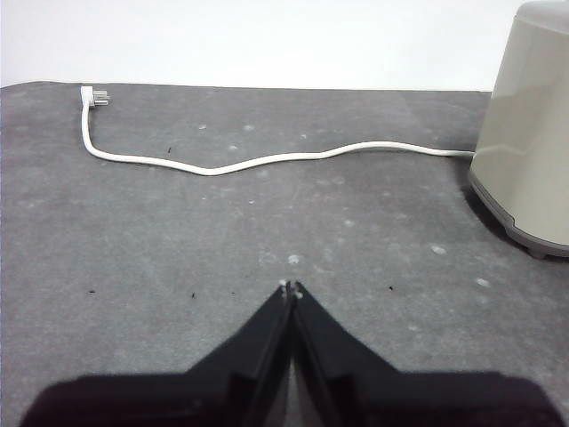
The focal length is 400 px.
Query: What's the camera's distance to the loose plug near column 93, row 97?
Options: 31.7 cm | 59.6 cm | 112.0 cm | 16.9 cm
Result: 59.6 cm
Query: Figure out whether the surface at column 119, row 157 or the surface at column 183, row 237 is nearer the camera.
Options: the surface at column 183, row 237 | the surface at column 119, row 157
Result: the surface at column 183, row 237
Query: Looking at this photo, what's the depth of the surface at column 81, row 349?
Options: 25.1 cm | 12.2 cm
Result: 25.1 cm
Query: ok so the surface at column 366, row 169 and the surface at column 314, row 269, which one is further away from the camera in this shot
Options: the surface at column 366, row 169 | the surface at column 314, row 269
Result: the surface at column 366, row 169
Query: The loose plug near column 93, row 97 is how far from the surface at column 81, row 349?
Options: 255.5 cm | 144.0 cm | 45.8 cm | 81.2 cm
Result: 45.8 cm
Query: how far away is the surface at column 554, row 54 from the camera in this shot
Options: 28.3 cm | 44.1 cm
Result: 28.3 cm
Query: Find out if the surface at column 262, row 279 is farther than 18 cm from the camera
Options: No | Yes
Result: Yes
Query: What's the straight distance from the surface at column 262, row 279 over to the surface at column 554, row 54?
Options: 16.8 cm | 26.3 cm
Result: 26.3 cm
